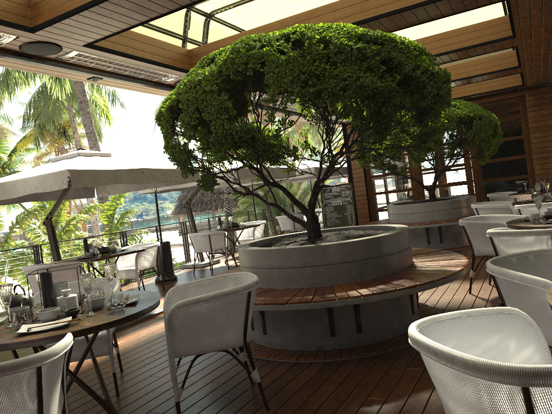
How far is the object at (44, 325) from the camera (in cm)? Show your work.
Edges: (18, 330), (71, 321)
Physical size ≈ 27.3 cm
Size in the image = √((71 − 18)² + (330 − 321)²) = 54 px
Focal length ≈ 480 px
Depth = focal length × physical size ÷ size in the image = 480 × 27.3 ÷ 54 = 242.7 cm
